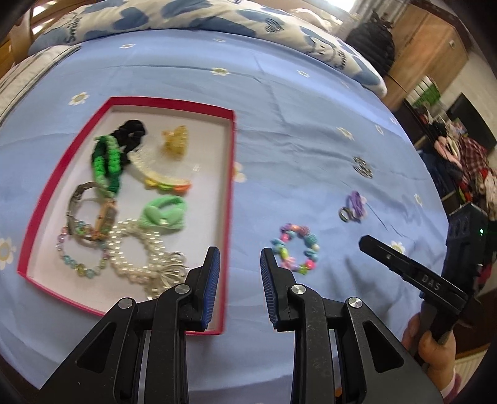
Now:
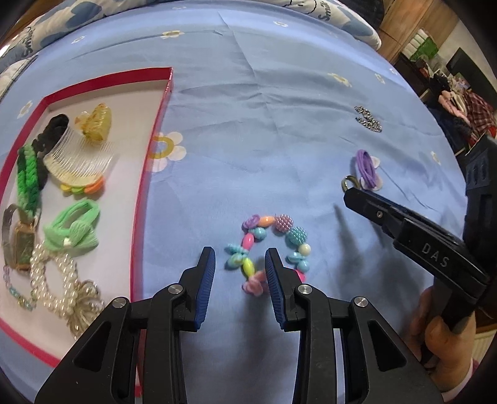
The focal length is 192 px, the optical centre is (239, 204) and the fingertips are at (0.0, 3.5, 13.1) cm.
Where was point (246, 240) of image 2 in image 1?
[283, 237]
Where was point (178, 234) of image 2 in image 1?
[244, 229]
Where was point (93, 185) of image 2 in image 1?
[183, 187]
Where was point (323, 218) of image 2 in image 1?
[327, 231]
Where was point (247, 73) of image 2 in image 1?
[281, 124]
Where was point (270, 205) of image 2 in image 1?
[297, 219]
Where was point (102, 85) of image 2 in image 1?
[170, 107]
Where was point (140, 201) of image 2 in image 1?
[229, 203]
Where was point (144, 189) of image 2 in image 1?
[231, 197]
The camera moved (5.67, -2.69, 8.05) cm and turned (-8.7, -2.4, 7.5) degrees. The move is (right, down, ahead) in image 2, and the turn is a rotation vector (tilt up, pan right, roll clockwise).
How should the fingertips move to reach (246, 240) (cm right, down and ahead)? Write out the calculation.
Same point in image 1: (283, 237)
Lens distortion: small
With the camera's turn undone = (283, 237) rotated by (8.7, 2.4, -7.5) degrees = (293, 201)
Disparity in x = 293 - 246 = 47 px
Pixels from centre = 293 - 239 = 54 px
Depth = (focal length × move right - pixels from centre × move ahead) / disparity = (192 × 5.67 - 54 × 8.05) / 47 = (1088.64 - 434.7) / 47 = 653.94 / 47 = 13.9 cm
Right of the camera = (x - centre x) × depth / focal length = (246 - 239) × 13.9 / 192 = 0.5 cm
Down from the camera = (y - centre y) × depth / focal length = (240 - 204) × 13.9 / 192 = 2.6 cm
Offset = (right, down, depth) - fingertips = (0.5, 2.6, 13.9) - (0.0, 3.5, 13.1) = (0.5, -0.9, 0.8) cm
If I closed now, would that point be between the fingertips? maybe
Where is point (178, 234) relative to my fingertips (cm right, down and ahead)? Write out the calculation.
Same point in image 1: (244, 229)
Lens distortion: small
With the camera's turn undone = (244, 229) rotated by (8.7, 2.4, -7.5) degrees = (253, 198)
Disparity in x = 253 - 178 = 75 px
Pixels from centre = 253 - 239 = 14 px
Depth = (focal length × move right - pixels from centre × move ahead) / disparity = (192 × 5.67 - 14 × 8.05) / 75 = (1088.64 - 112.7) / 75 = 975.94 / 75 = 13.0 cm
Right of the camera ≈ -4.3 cm
Down from the camera ≈ 2.1 cm
Offset = (right, down, depth) - fingertips = (-4.3, 2.1, 13.0) - (0.0, 3.5, 13.1) = (-4.3, -1.4, -0.1) cm
If I closed now, would that point be between the fingertips? maybe
